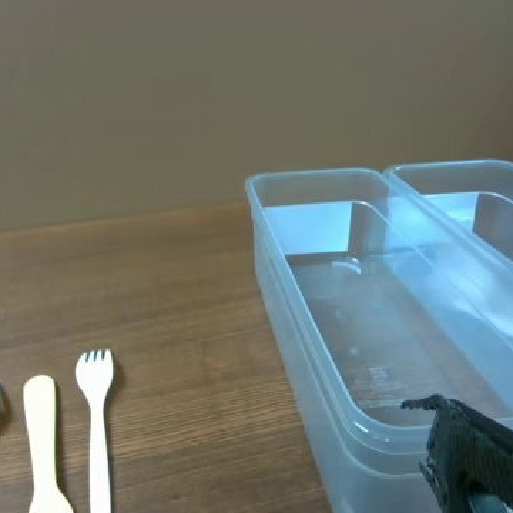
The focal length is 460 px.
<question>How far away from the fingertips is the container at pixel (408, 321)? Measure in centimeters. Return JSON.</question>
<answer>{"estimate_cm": 34.9}</answer>
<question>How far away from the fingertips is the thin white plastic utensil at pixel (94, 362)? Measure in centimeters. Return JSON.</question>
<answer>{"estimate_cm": 28.7}</answer>
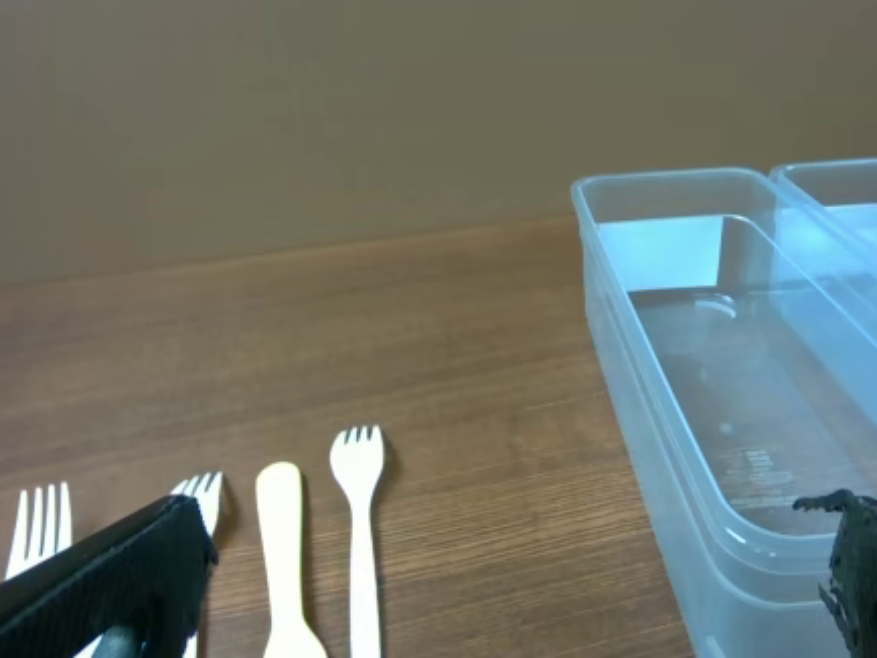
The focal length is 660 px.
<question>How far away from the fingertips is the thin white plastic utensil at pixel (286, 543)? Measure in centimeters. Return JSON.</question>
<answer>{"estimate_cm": 25.4}</answer>
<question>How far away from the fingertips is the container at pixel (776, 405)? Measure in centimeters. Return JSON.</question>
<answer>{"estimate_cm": 32.5}</answer>
